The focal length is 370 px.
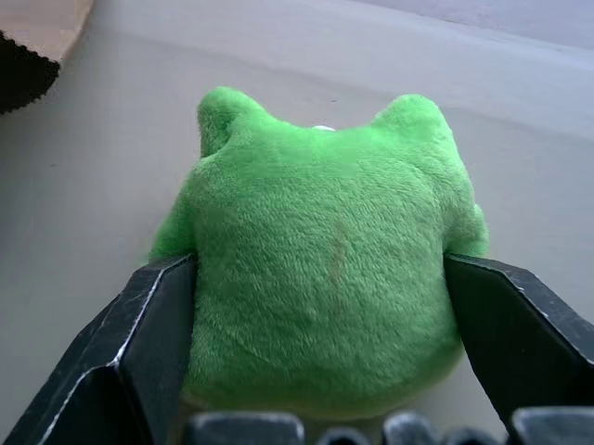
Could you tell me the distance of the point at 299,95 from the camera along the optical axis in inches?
5.62

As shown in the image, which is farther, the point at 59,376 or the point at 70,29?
the point at 70,29

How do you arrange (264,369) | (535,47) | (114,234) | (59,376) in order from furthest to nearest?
(535,47) → (114,234) → (264,369) → (59,376)

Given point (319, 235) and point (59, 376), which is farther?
point (319, 235)

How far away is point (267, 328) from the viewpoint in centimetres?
7.8

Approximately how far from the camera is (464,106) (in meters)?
0.145

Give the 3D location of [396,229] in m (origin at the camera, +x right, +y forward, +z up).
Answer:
(0.024, 0.084, -0.001)

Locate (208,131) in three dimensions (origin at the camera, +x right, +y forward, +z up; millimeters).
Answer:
(-23, 100, 25)

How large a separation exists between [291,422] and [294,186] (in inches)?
1.90

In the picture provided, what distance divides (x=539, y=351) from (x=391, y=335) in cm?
2.7

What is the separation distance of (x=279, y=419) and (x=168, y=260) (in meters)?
0.048

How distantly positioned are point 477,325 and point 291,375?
0.141 feet

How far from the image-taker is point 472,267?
84mm

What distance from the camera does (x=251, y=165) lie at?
8.8 centimetres

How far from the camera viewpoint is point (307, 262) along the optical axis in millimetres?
78

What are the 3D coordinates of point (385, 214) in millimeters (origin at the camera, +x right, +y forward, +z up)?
(22, 84, 2)

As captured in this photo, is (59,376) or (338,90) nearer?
(59,376)

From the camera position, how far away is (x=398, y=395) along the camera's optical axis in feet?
0.263

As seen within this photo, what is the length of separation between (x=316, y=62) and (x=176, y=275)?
110 millimetres

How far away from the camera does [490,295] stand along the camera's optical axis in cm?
7.7

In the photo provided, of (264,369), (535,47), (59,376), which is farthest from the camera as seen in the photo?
(535,47)

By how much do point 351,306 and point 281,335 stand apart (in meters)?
0.016

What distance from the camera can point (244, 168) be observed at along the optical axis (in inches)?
3.45
